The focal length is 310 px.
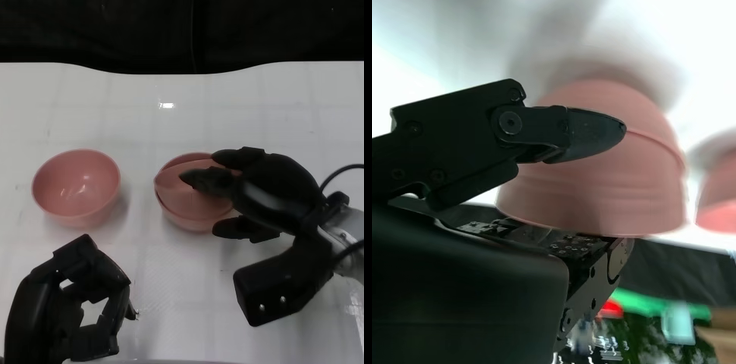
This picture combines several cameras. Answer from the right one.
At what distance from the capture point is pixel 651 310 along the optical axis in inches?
34.68

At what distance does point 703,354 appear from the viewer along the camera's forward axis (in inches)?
115.41

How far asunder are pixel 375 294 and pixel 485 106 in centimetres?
5.2

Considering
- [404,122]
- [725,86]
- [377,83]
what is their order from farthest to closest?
[377,83] > [725,86] > [404,122]

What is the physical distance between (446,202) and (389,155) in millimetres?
18

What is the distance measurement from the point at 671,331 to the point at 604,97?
2.701 ft

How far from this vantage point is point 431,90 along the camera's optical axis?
9.50 inches

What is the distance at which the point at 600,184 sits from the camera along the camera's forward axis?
0.132m

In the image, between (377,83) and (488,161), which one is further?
(377,83)

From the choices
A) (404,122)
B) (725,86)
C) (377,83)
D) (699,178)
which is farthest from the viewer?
(699,178)

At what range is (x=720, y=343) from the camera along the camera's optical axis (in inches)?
61.41

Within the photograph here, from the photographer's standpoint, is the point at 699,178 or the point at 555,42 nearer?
the point at 555,42

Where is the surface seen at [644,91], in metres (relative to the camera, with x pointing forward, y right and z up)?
(0.216, 0.065, 0.065)

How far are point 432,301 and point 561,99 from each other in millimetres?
139

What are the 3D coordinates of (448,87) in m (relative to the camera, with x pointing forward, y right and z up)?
(0.236, -0.079, 0.071)

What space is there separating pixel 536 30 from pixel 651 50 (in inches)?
2.73

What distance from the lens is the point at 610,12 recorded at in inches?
6.29

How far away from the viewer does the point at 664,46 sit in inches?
6.95

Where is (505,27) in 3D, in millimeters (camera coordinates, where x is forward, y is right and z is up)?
(178, -28, 89)

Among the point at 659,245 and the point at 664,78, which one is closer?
the point at 664,78

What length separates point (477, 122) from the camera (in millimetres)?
84

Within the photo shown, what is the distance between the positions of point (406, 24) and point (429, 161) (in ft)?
0.492

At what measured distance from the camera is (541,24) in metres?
0.173
